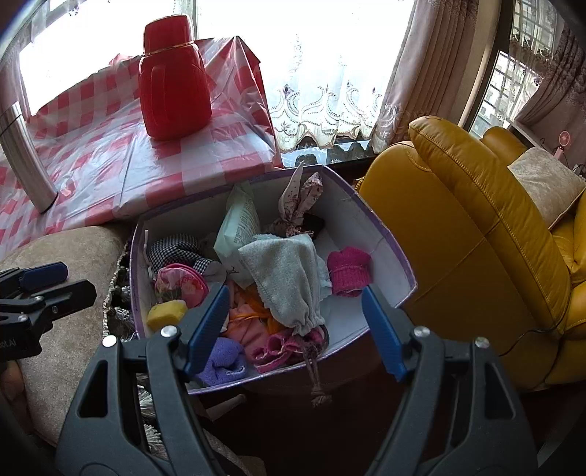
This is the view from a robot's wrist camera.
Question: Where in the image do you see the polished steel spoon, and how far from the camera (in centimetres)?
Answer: I'd need a view that shows the polished steel spoon, and this one doesn't.

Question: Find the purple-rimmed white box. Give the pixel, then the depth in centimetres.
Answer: (388, 234), 27.9 centimeters

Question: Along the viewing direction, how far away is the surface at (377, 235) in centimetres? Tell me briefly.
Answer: 29.7 centimeters or so.

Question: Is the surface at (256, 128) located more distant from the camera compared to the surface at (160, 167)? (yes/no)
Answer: Yes

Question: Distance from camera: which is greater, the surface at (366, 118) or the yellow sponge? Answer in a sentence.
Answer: My answer is the surface at (366, 118).

